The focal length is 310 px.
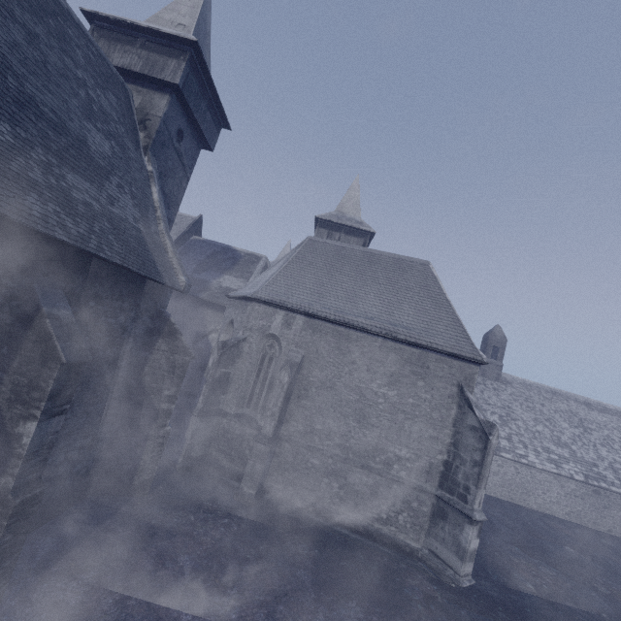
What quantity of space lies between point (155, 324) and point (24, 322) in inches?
173

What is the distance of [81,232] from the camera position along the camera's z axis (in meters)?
6.33

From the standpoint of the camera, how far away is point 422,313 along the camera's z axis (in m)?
13.7

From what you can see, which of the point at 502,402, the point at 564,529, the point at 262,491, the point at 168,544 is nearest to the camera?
the point at 168,544

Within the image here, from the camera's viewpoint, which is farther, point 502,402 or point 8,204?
point 502,402

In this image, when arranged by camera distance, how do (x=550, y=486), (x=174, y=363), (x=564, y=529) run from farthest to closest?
(x=550, y=486)
(x=564, y=529)
(x=174, y=363)

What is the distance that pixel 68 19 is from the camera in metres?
8.34

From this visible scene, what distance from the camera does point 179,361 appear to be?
1059cm

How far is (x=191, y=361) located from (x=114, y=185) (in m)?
9.46

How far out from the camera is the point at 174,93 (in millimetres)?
11516

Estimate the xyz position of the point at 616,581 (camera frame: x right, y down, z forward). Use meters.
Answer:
(14.23, 12.60, 14.43)

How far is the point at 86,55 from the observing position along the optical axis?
884 centimetres

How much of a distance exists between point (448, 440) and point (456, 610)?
488 centimetres

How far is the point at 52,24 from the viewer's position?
7605 millimetres

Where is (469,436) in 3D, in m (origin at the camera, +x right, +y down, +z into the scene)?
(5.76, 4.57, 11.28)

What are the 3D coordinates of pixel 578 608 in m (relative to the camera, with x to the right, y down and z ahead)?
(9.82, 10.92, 11.37)

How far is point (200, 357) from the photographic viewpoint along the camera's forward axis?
1591cm

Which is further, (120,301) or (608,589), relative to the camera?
(608,589)

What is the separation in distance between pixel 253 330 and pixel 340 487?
24.2 feet

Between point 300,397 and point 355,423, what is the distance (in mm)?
2511

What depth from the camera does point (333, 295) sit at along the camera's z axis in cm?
1453

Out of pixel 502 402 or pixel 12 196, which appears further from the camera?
pixel 502 402

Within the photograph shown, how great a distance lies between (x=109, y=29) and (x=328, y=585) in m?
19.8
